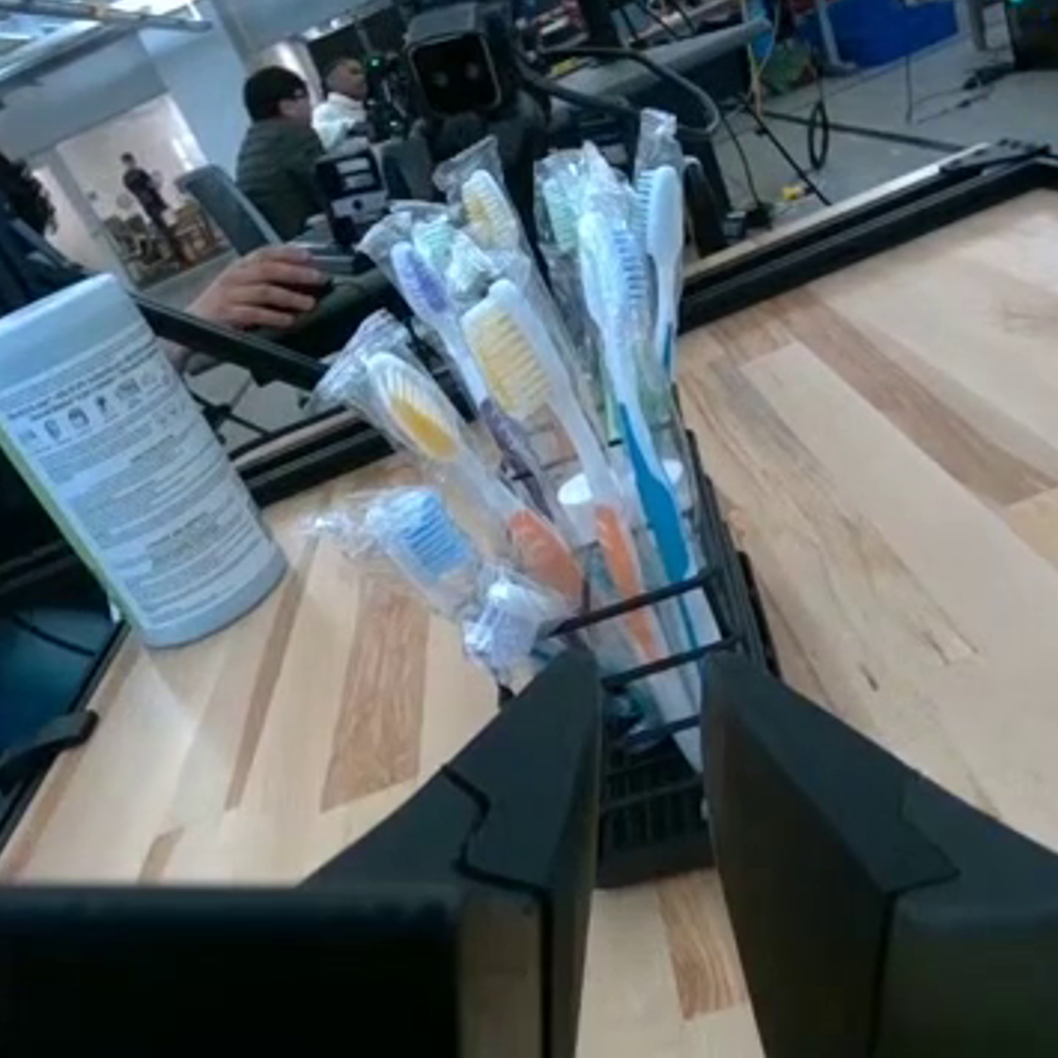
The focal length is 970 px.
i wonder if the white round container at (64,374) is wider than 20 centimeters
(Y/N)
N
How long is the white round container at (64,374) in actual size? Measure in centimetres.
21.2 centimeters
distance the white round container at (64,374) and the toothbrush at (415,403)
Measure in centimetres.
38.8 centimeters
